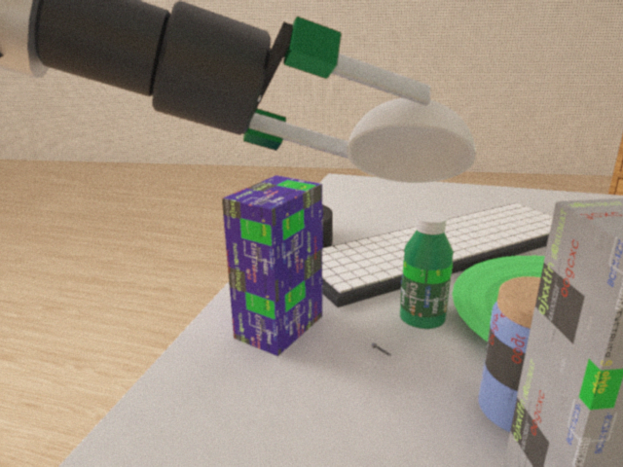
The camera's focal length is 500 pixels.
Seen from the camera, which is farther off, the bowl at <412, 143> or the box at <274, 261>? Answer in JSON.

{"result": "box"}

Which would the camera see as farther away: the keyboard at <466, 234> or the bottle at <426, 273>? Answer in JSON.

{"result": "keyboard"}

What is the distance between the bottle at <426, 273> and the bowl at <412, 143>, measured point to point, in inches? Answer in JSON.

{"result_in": 6.6}

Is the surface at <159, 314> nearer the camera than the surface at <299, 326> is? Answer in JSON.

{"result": false}

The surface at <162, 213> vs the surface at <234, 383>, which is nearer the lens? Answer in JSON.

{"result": "surface at <234, 383>"}

